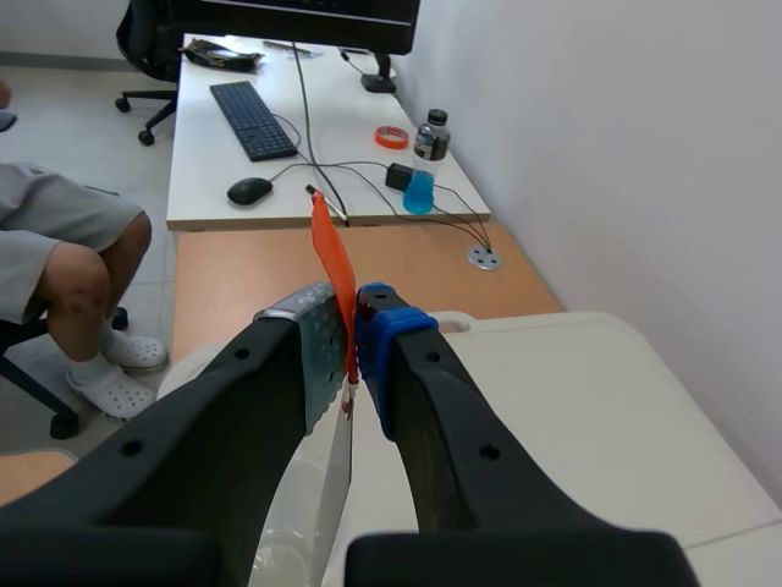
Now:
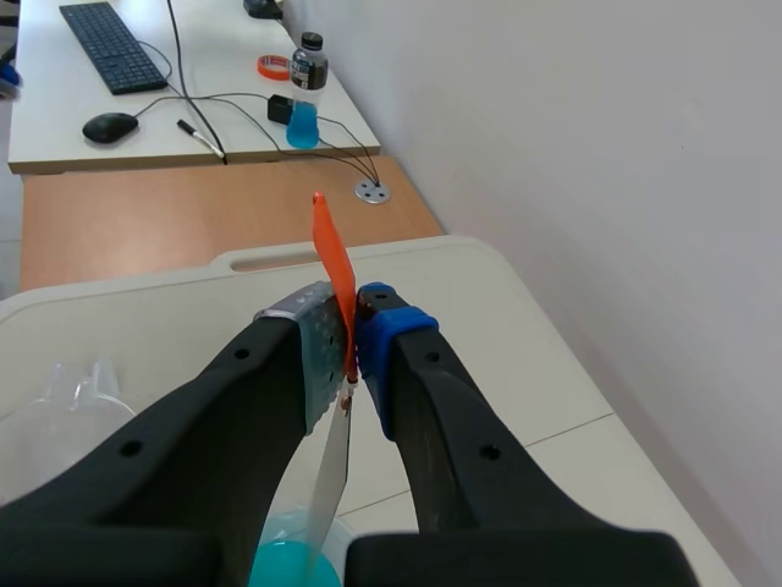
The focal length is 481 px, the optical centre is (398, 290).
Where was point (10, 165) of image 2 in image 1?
[167, 223]
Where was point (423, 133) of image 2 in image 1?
[538, 203]
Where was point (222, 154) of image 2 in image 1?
[346, 217]
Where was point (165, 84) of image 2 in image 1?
[295, 153]
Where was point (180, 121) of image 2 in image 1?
[308, 186]
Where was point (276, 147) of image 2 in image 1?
[394, 212]
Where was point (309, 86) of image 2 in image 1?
[431, 157]
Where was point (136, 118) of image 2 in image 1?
[270, 182]
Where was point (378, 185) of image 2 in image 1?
[490, 251]
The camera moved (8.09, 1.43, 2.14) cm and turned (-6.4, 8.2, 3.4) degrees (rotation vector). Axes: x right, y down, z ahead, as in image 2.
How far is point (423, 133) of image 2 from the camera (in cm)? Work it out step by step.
Match in image 1: (538, 203)
Lens distortion: small
Without the rotation = (538, 203) rotated by (6.4, -8.2, -3.4) degrees = (462, 143)
Shift in x = 462 - 423 = 39 px
Pixels from centre = 462 - 398 = 64 px
Depth = (focal length * move right - pixels from centre * move ahead) / shift = (481 * 8.09 - 64 * 2.14) / 39 = (3891.29 - 136.96) / 39 = 3754.33 / 39 = 96.3 cm
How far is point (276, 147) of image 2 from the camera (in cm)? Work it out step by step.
Match in image 1: (394, 212)
Lens distortion: small
Without the rotation = (394, 212) rotated by (6.4, -8.2, -3.4) degrees = (317, 157)
Shift in x = 317 - 276 = 41 px
Pixels from centre = 317 - 398 = -81 px
Depth = (focal length * move right - pixels from centre * move ahead) / shift = (481 * 8.09 - (-81) * 2.14) / 41 = (3891.29 - (-173.34)) / 41 = 4064.63 / 41 = 99.1 cm
